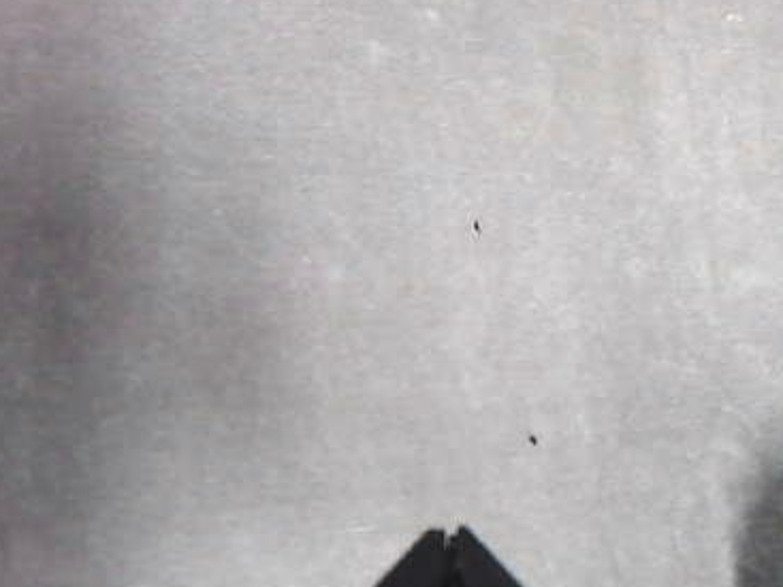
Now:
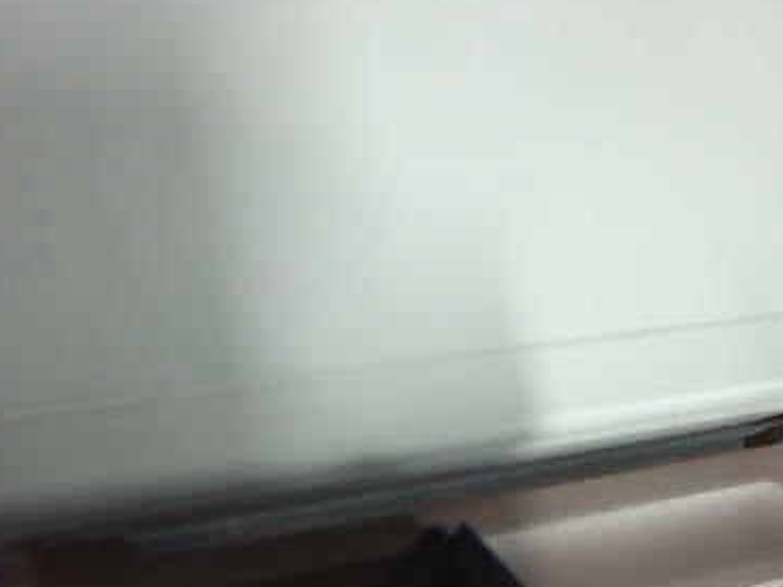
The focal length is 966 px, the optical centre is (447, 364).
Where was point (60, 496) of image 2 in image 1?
out of view
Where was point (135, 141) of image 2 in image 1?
out of view
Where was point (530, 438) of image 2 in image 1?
out of view
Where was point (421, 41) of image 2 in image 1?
out of view
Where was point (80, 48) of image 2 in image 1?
out of view
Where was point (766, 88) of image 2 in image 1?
out of view
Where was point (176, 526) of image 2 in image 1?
out of view
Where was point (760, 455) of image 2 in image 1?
out of view
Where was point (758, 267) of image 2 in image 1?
out of view
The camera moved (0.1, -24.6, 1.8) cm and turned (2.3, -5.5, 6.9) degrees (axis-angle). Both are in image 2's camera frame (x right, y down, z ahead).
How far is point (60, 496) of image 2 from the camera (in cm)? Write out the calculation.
Same point in image 1: out of view, so can't triangulate
Estimated depth ~ 11.8 cm
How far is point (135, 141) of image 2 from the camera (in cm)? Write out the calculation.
Same point in image 1: out of view, so can't triangulate
Estimated depth ~ 12.8 cm
